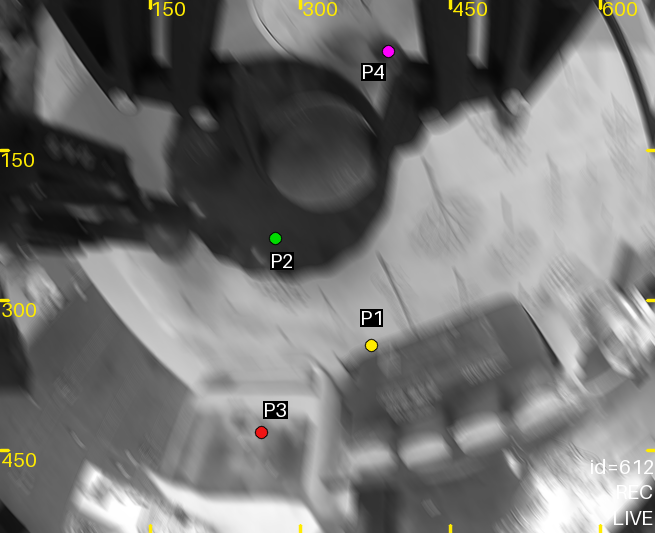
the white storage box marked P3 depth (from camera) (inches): 14.6
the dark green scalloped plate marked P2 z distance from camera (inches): 12.7
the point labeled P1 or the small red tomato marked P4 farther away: point labeled P1
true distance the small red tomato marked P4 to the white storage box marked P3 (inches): 19.7
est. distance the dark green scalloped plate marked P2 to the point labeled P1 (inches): 9.0
